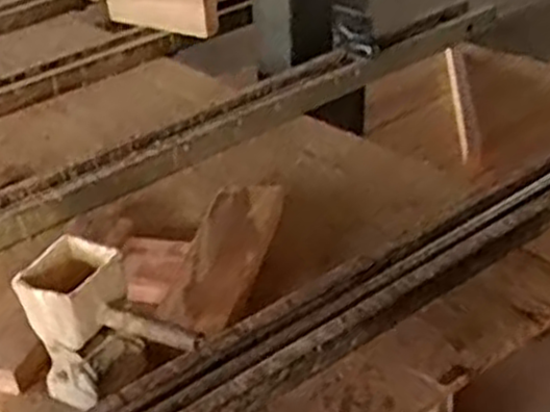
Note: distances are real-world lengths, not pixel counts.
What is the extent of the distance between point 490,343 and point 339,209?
0.330 meters

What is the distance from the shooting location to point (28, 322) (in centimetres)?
96.2

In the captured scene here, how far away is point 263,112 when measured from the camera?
153.9 cm

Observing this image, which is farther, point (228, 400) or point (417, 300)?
point (417, 300)

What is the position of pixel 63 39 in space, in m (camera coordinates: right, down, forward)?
(-0.495, -0.385, 1.915)

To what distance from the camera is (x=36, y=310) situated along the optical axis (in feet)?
2.978

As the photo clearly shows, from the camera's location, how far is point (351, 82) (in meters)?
1.563

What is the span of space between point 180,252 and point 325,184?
282 millimetres

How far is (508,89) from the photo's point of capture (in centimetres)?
227.0

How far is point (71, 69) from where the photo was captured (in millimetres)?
1698

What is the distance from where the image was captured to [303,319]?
103.3 cm

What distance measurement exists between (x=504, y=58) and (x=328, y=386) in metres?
1.453

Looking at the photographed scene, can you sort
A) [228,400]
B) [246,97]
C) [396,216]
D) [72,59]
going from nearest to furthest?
[228,400] < [396,216] < [246,97] < [72,59]

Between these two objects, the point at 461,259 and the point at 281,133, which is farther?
the point at 281,133

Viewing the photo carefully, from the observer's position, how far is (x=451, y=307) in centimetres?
108.6

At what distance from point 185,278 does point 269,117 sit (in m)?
0.522

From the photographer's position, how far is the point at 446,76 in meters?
2.176

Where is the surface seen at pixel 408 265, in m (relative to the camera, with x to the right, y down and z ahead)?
(0.176, 0.082, 1.102)

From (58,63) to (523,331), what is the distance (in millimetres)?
1101

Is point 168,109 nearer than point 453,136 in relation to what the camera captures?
Yes

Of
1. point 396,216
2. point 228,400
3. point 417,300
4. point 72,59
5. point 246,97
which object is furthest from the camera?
point 72,59

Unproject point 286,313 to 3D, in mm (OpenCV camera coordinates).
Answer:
(15, 139, 1039)

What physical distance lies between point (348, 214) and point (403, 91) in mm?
1065
